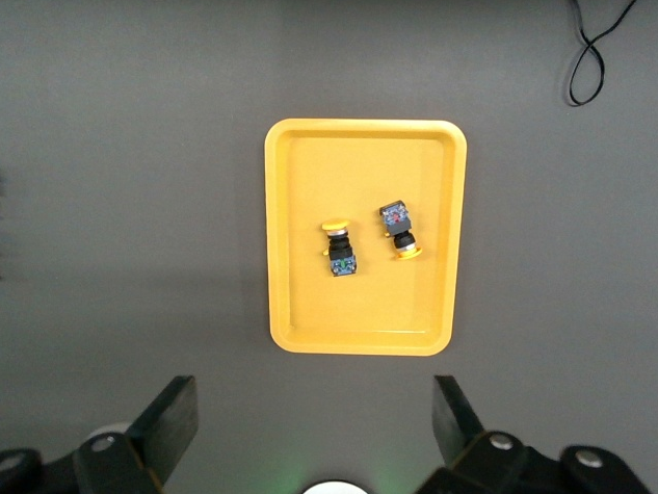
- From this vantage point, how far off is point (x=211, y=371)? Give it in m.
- 0.650 metres
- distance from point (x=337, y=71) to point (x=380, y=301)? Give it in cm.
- 33.0 centimetres
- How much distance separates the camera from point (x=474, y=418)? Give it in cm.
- 11.7 centimetres
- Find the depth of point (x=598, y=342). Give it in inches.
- 23.7 inches
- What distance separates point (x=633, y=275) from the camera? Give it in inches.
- 22.6 inches
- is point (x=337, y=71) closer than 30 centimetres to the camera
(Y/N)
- N
